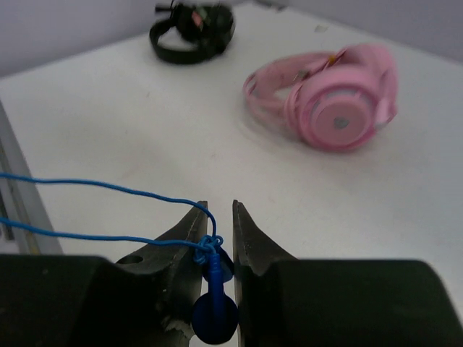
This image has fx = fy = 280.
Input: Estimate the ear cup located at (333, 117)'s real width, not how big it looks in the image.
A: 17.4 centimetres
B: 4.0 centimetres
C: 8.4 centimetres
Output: C
